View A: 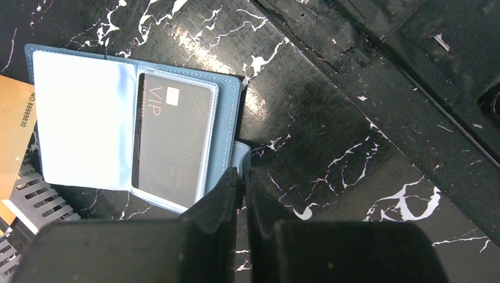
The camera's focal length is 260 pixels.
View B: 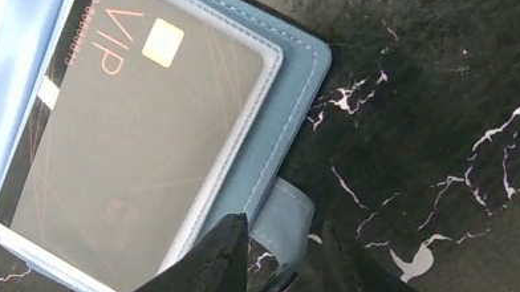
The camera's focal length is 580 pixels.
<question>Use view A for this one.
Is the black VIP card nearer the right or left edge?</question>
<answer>left</answer>
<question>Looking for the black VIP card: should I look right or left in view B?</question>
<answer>left</answer>
